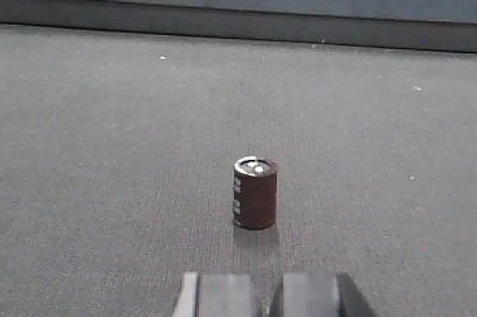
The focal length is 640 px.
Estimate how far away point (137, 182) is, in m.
0.486
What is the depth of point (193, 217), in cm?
44.4
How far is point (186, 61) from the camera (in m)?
0.768
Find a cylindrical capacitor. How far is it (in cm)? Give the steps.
Position in the image: (256, 174)
Edges: (256, 157), (256, 229)
Size in the image = 229 - 157 = 72 px
Physical size ≈ 4.8 cm
Distance = focal length * physical size / size in the image = 640 * 4.8 / 72 = 42.7 cm
